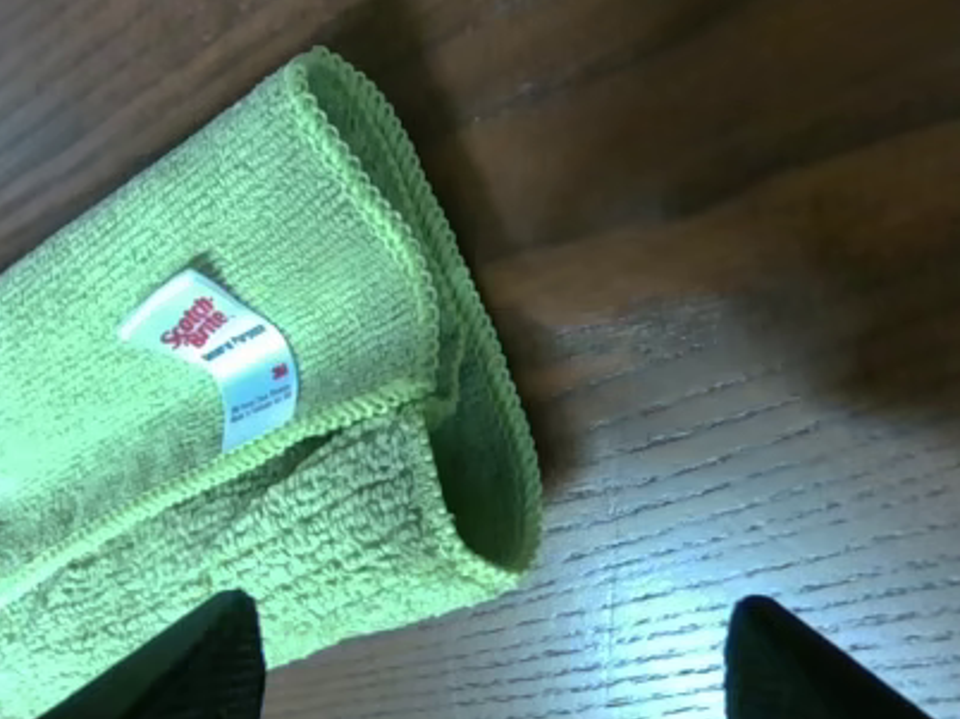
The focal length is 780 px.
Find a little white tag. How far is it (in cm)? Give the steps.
Position in the image: (194, 323)
Endpoints: (161, 290), (280, 423)
Apparent size = √((280 − 161)² + (423 − 290)²) = 178 px
True size ≈ 3.1 cm
Distance = focal length × true size ÷ apparent size = 780 × 3.1 ÷ 178 = 13.6 cm
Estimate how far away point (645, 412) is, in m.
0.133
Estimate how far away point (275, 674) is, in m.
0.183
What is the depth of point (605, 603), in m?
0.144
